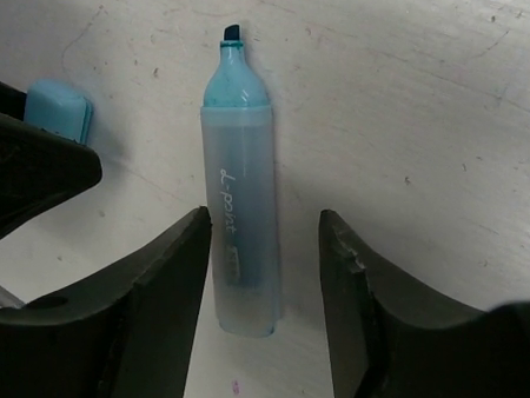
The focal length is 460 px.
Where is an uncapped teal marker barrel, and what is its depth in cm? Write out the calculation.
Position in the image: (242, 225)
Endpoints: (231, 25), (249, 335)
Size in pixels = √((249 - 231)² + (335 - 25)²) = 311 px
True size ≈ 10.2 cm
Distance from the camera = focal length × true size / size in pixels = 460 × 10.2 / 311 = 15.1 cm
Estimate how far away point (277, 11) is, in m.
0.143
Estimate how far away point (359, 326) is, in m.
0.081
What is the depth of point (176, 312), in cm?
10.9
